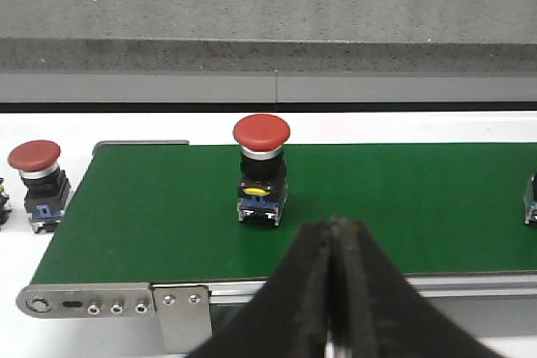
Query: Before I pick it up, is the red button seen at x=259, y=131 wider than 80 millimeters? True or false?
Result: false
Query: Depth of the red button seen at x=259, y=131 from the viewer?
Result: Somewhere near 333 millimeters.
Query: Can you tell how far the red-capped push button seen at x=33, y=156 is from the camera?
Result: Around 407 millimeters.
